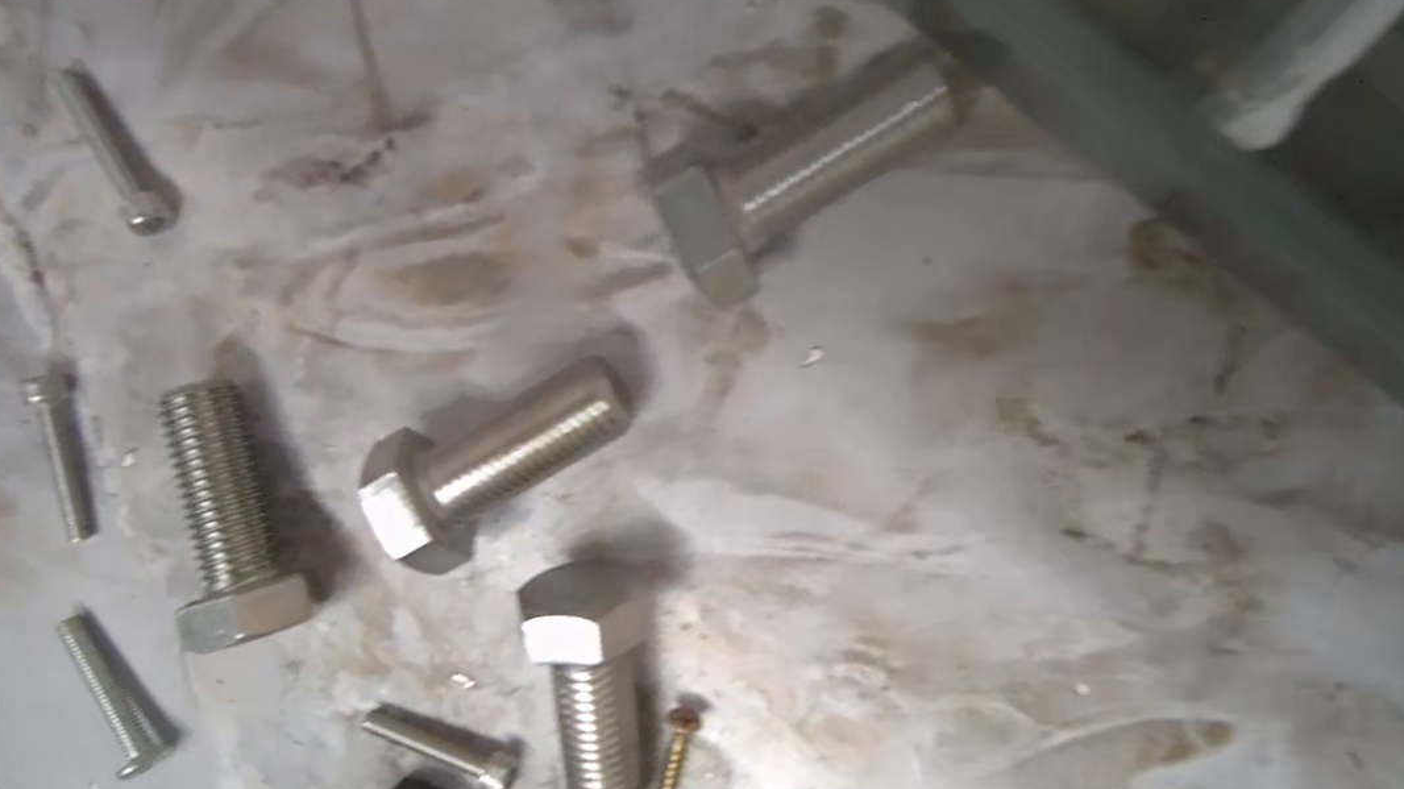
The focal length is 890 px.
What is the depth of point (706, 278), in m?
0.144
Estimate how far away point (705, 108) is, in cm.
16.1
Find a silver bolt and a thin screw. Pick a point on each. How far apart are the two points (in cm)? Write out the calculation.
Silver bolt: at (431, 485), depth ~ 16.5 cm
Thin screw: at (685, 715), depth ~ 17.9 cm
Gap in the image plane ~ 6.4 cm
Depth gap = 17.9 - 16.5 = 1.4 cm
Total distance = sqrt(gap in the image plane**2 + depth gap**2) = sqrt(6.4**2 + 1.4**2) = 6.6 cm
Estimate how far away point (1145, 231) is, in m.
0.149
